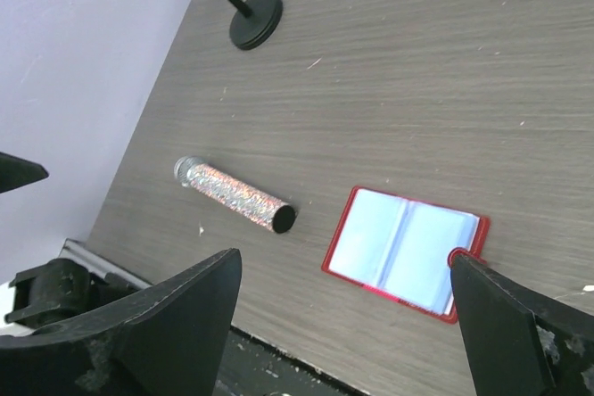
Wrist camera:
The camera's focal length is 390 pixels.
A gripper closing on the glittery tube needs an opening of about 4 centimetres.
